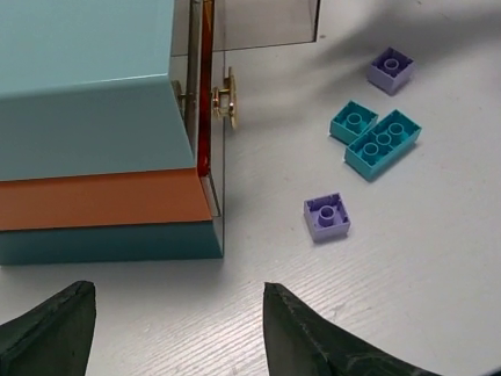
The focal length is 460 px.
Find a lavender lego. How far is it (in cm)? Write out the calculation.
Location: (326, 216)
Edges: (321, 197), (332, 236)
Size in pixels = √((332 - 321)² + (236 - 197)²) = 41 px
Actual size ≈ 3.7 cm
Depth = focal length × actual size / size in pixels = 460 × 3.7 / 41 = 41.5 cm
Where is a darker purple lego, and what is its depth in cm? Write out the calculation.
Location: (391, 71)
Edges: (380, 87), (402, 54)
Size in pixels = √((402 - 380)² + (87 - 54)²) = 40 px
Actual size ≈ 3.9 cm
Depth = focal length × actual size / size in pixels = 460 × 3.9 / 40 = 44.9 cm
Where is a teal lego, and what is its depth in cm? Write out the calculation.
Location: (380, 146)
Edges: (354, 168), (411, 121)
Size in pixels = √((411 - 354)² + (168 - 121)²) = 74 px
Actual size ≈ 7.1 cm
Depth = focal length × actual size / size in pixels = 460 × 7.1 / 74 = 44.1 cm
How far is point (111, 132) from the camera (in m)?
0.245
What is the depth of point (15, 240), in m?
0.388
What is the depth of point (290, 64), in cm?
49.7
